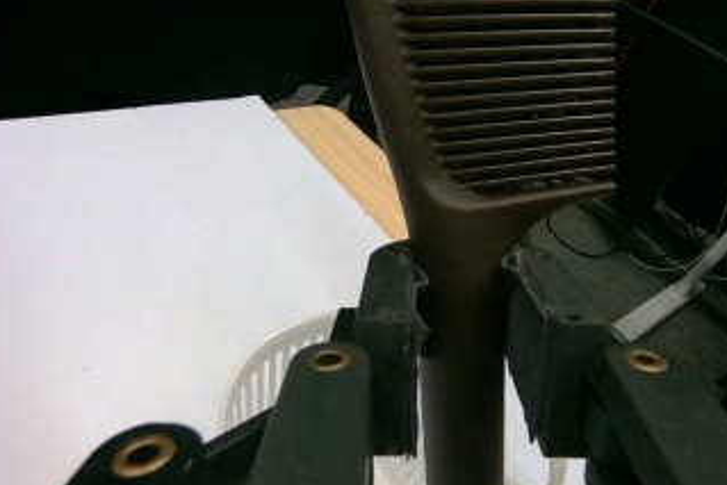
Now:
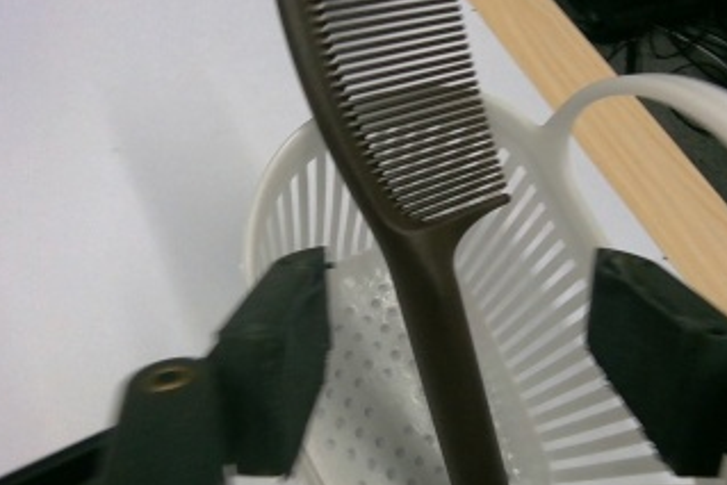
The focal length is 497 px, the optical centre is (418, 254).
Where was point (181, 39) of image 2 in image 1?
[135, 268]
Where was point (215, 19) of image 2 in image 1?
[162, 248]
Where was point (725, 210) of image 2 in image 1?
hidden
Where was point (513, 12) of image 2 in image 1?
[398, 210]
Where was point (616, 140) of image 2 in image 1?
hidden
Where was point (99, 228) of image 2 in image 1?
[72, 439]
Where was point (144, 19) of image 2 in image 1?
[104, 255]
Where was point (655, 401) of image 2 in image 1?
on the gripper
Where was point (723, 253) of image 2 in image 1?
hidden
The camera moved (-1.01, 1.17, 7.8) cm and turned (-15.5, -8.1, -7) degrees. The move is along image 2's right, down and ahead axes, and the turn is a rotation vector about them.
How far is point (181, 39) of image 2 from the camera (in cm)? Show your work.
In image 1: (135, 268)
Lens distortion: small
With the camera's turn undone = (135, 268) rotated by (15.5, 8.1, 7) degrees = (222, 105)
Shift in y = 105 − 39 = 66 px
Pixels from centre = 105 − 254 = -149 px
Depth = (focal length × move down − pixels from centre × move ahead) / shift = (497 × 1.17 − (-149) × 7.8) / 66 = (581.49 − (-1162.2)) / 66 = 1743.69 / 66 = 26.4 cm
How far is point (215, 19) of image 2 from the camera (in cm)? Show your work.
In image 1: (162, 248)
Lens distortion: small
With the camera's turn undone = (162, 248) rotated by (15.5, 8.1, 7) degrees = (247, 87)
Shift in y = 87 − 19 = 68 px
Pixels from centre = 87 − 254 = -167 px
Depth = (focal length × move down − pixels from centre × move ahead) / shift = (497 × 1.17 − (-167) × 7.8) / 68 = (581.49 − (-1302.6)) / 68 = 1884.09 / 68 = 27.7 cm
